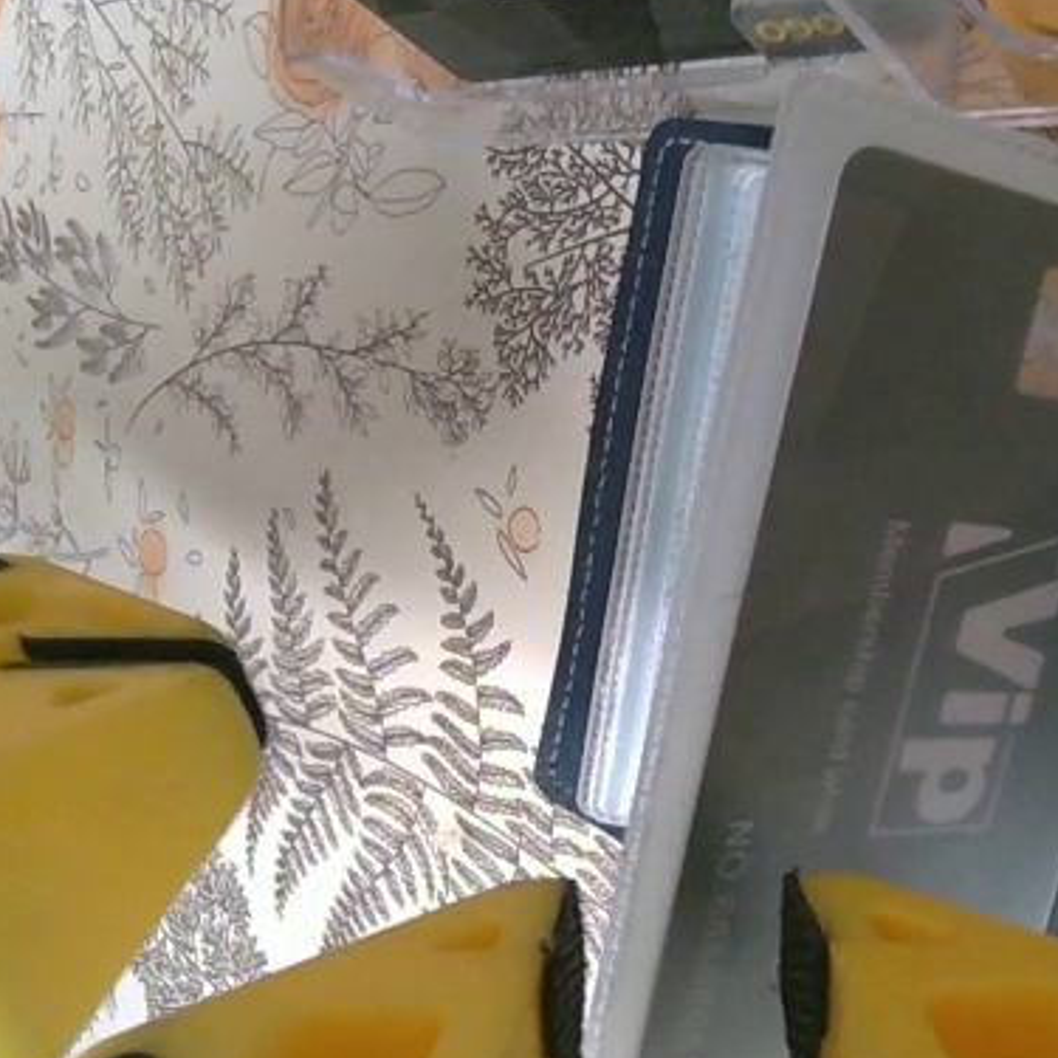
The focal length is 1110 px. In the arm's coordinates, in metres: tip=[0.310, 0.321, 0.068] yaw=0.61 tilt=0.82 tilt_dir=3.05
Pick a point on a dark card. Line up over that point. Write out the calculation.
Dark card: at (974, 481)
Where the gripper would land: (685, 926)
Error right in the image: about 0.021 m
Error up in the image: about 0.038 m
Image right, in the arm's axes = (cos(yaw), sin(yaw)) = (cos(0.61), sin(0.61)) = (0.820, 0.573)
Image up, in the arm's axes = (-sin(yaw), cos(yaw)) = (-0.573, 0.820)
Move = error right * image right + error up * image up = 0.021 * (0.820, 0.573) + 0.038 * (-0.573, 0.820) = (-0.005, 0.043) m
Goal = tip + move = (0.310, 0.321) + (-0.005, 0.043) = (0.305, 0.364) m
Distance to move = sqrt((-0.005)^2 + 0.043^2) = 0.043 m
Lined up before moving (within 0.02 m)? 0.043 >= 0.02, so no
